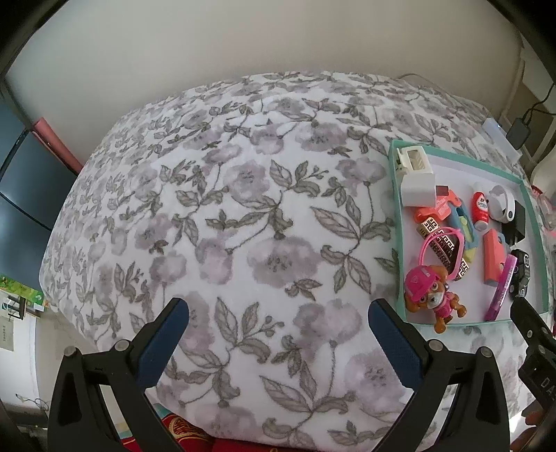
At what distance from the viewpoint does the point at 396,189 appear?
0.689ft

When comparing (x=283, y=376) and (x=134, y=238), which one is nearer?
(x=283, y=376)

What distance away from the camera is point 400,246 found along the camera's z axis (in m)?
0.19

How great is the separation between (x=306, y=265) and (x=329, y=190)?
0.10 metres

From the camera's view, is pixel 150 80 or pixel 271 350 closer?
pixel 271 350

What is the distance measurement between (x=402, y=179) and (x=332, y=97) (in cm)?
23.5

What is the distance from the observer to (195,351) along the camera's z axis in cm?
20.4

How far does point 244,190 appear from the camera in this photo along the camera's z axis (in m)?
0.28

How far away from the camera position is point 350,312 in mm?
197

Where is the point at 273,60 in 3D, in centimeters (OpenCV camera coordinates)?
(-0.9, -47.0, 41.7)

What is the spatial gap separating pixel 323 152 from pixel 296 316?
0.733ft

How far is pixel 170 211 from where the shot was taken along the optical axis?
0.962ft

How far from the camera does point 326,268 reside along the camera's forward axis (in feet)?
0.72

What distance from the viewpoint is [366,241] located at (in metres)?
0.22

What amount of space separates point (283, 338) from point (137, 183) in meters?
0.37

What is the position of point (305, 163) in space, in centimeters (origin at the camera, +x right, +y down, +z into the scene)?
(4.0, -10.5, 28.3)

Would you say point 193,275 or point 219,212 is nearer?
point 193,275
